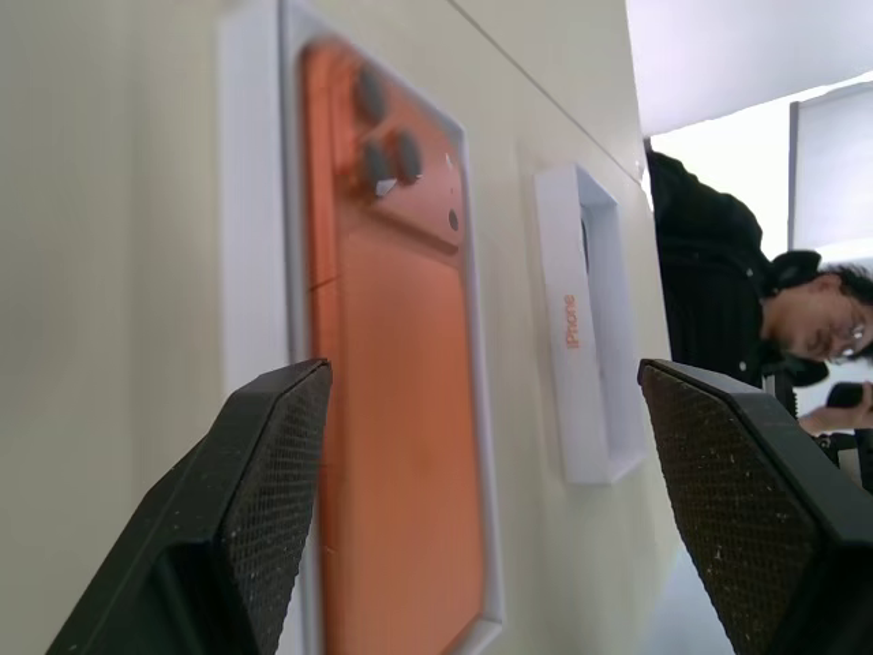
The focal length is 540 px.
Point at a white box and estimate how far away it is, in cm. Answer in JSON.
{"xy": [583, 313], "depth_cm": 31.5}
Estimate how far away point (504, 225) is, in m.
0.288
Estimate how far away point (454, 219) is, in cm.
18.5
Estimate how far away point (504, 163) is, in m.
0.297
